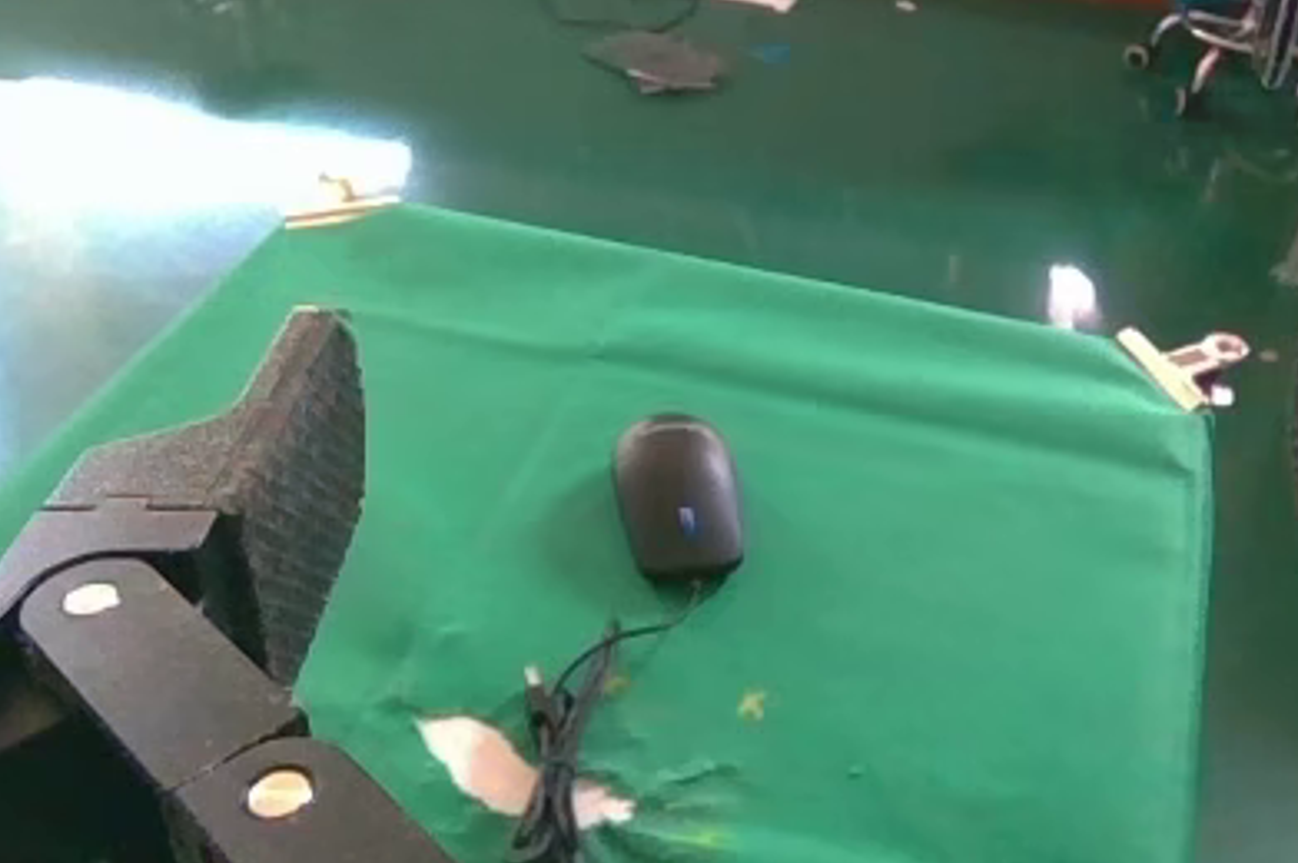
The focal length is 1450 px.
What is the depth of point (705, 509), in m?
0.708
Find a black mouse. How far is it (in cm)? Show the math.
Location: (678, 496)
Edges: (618, 516), (741, 488)
Apparent size = √((741 − 618)² + (516 − 488)²) = 126 px
Real size ≈ 6.2 cm
Depth = focal length × real size ÷ apparent size = 1450 × 6.2 ÷ 126 = 71.3 cm
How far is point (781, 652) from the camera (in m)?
0.662
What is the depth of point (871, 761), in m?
0.613
